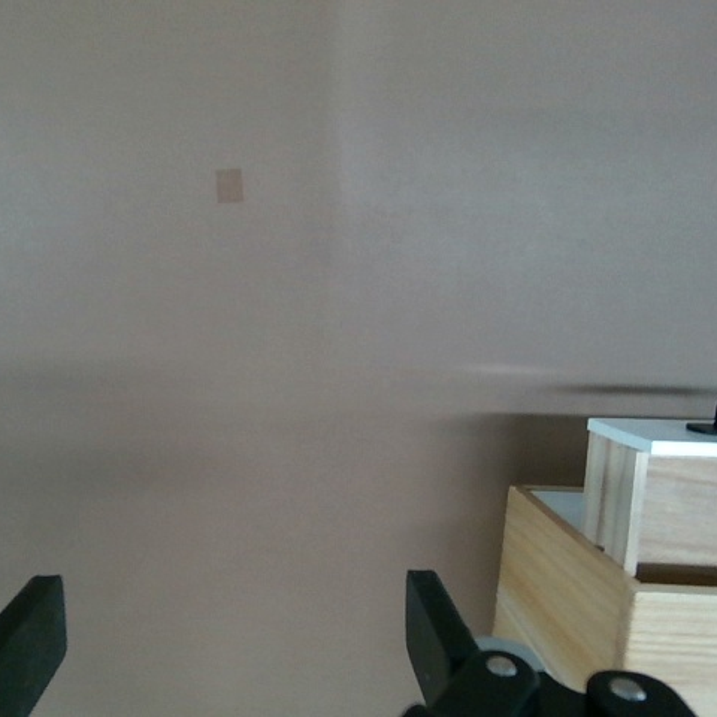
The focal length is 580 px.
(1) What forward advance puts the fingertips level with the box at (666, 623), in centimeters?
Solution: 19.7 centimeters
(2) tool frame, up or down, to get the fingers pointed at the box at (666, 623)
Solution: down
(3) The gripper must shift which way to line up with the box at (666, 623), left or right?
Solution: right
